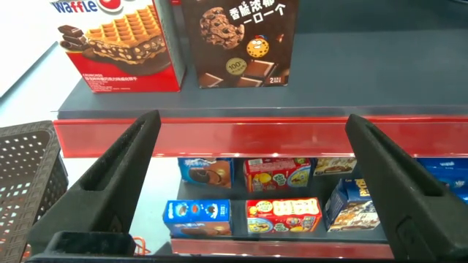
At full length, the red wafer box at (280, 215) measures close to 138 millimeters.
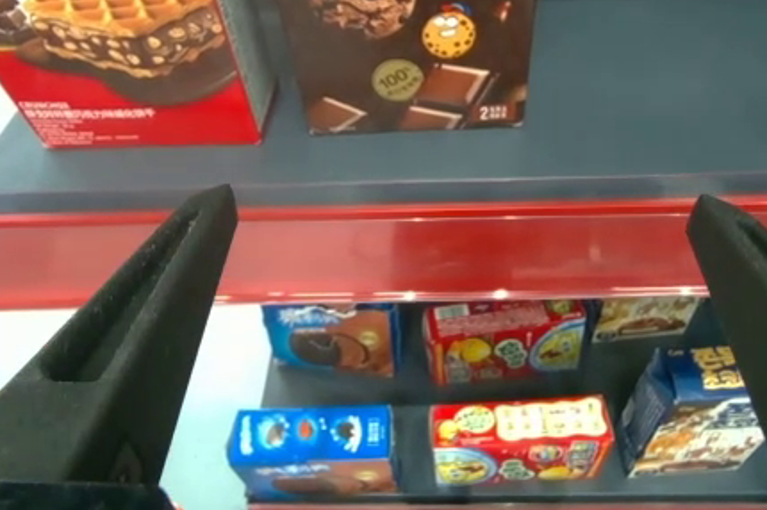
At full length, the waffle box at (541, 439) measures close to 137 millimeters.
